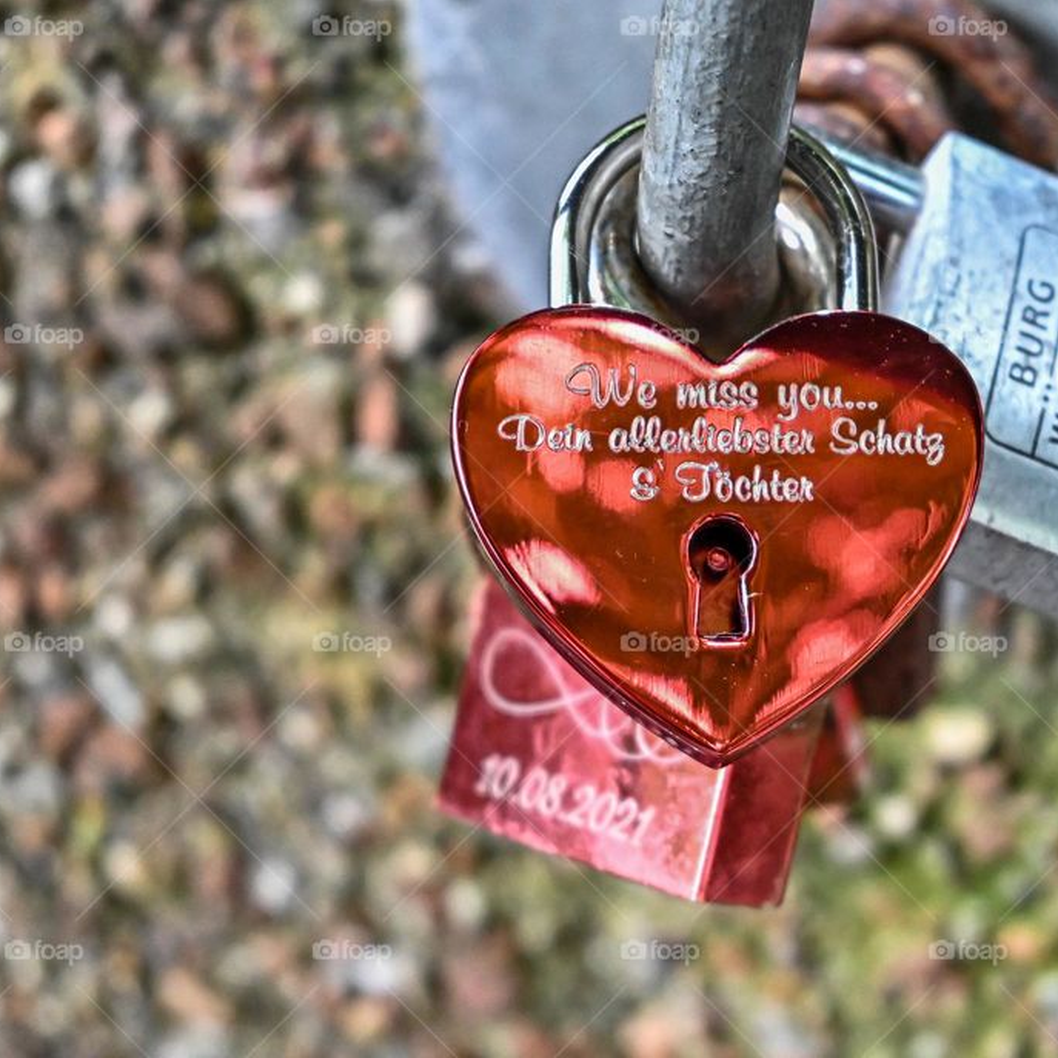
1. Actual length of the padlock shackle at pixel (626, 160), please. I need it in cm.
From one end to the other, the padlock shackle at pixel (626, 160) is roughly 3.1 centimeters.
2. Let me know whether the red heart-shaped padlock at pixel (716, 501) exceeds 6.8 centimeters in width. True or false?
false
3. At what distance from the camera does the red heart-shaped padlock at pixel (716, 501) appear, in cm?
The red heart-shaped padlock at pixel (716, 501) appears at a camera distance of 22.7 centimeters.
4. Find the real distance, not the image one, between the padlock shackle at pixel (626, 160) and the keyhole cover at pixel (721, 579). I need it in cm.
The 3D distance between the padlock shackle at pixel (626, 160) and the keyhole cover at pixel (721, 579) comes to 4.4 centimeters.
